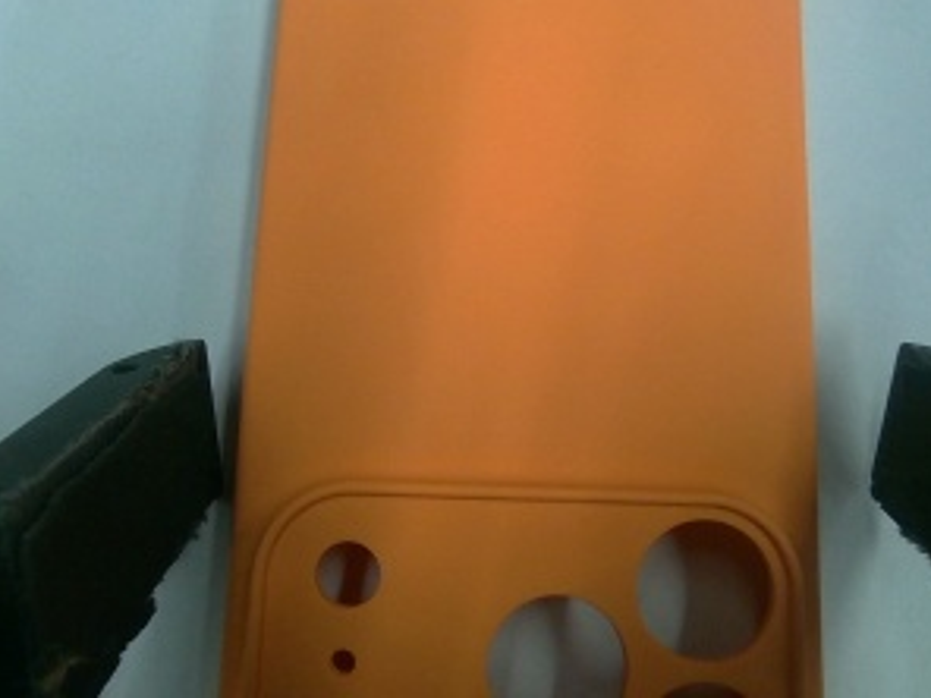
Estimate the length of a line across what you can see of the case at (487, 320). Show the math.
Actual size ≈ 7.4 cm
Opposite edges: (250, 320), (809, 320)
Apparent size = 809 - 250 = 559 px
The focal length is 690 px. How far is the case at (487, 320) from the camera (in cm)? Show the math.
Distance = focal length × actual size / apparent size = 690 × 7.4 / 559 = 9.1 cm
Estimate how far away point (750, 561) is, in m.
0.09
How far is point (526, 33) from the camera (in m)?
0.10
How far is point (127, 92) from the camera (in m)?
0.10
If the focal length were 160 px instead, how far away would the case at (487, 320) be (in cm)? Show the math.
Distance = focal length × actual size / apparent size = 160 × 7.4 / 559 = 2.1 cm
